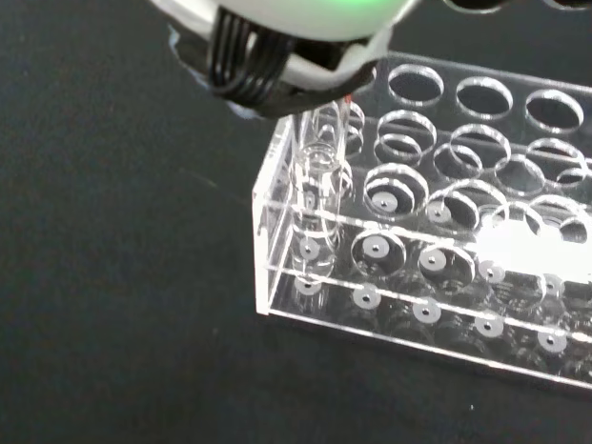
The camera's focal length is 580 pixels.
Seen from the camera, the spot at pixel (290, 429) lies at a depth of 206 millimetres.
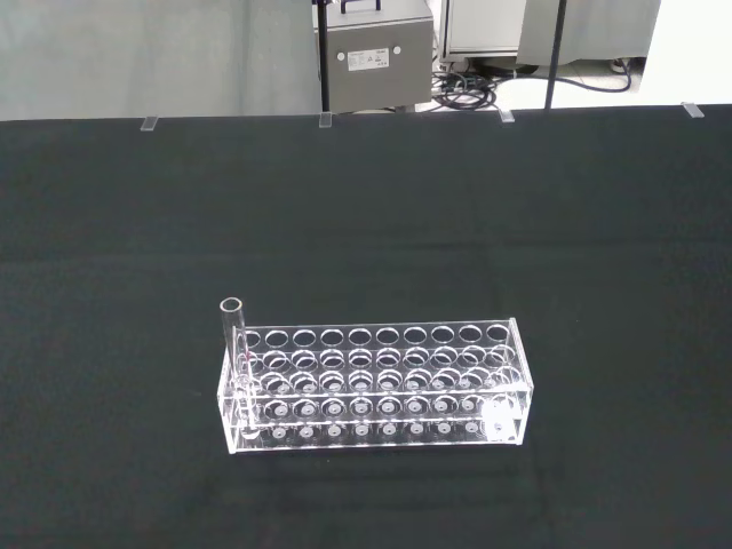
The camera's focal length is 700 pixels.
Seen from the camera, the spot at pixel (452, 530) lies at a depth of 542 millimetres.
